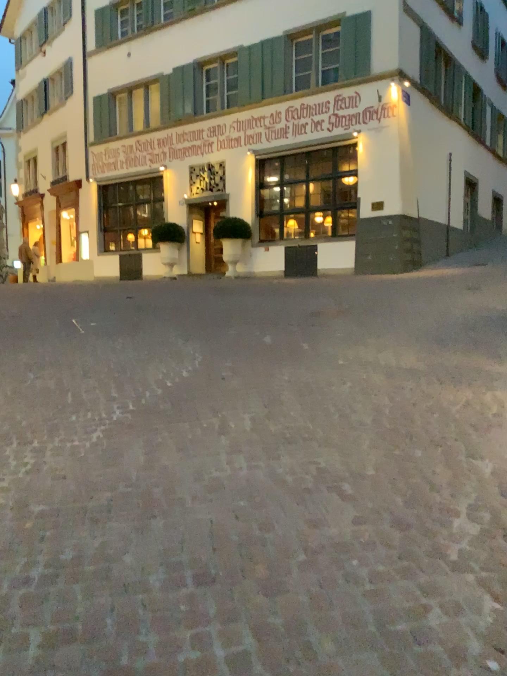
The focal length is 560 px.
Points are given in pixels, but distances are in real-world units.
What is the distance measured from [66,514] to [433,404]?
2526mm

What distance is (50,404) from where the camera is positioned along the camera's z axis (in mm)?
4090

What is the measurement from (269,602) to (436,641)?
54 cm

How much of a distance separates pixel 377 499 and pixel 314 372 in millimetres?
2194

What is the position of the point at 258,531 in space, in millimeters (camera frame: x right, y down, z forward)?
(27, 851, 2377)

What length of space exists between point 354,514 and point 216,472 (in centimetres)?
79

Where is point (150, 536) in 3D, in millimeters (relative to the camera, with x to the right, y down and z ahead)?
(-428, 863, 2348)

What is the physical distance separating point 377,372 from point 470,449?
158 centimetres

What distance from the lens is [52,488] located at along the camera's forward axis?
280 cm

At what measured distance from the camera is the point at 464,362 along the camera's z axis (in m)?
4.88

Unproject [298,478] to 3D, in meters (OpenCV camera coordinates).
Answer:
(0.24, 0.75, 2.86)

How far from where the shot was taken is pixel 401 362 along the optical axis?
16.2 ft

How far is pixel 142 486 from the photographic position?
2.81 meters

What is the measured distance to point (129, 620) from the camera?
6.04 ft

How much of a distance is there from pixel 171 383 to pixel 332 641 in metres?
3.03

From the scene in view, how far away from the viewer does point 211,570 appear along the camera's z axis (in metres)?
2.11

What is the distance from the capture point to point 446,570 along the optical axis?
82.4 inches

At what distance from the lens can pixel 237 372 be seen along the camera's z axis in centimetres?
486
